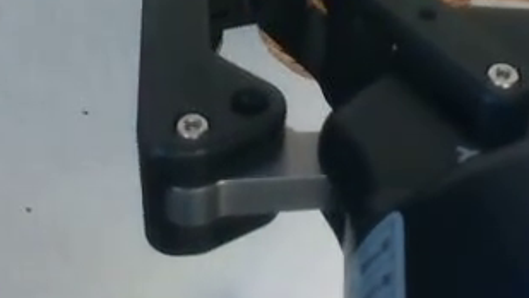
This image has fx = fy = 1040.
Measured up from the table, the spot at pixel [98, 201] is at 0.0 centimetres.
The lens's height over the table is 39.1 centimetres.
